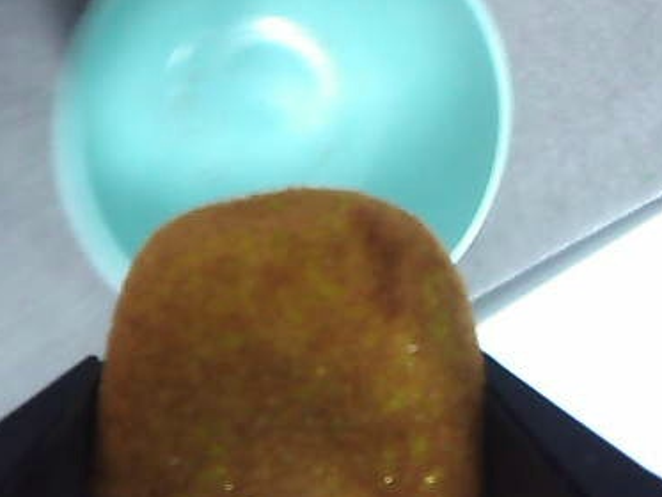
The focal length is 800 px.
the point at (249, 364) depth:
9.4 cm
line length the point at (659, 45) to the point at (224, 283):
24.8 cm
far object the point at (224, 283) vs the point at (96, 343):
The point at (96, 343)
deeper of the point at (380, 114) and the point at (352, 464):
The point at (380, 114)
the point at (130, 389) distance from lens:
9.6 cm
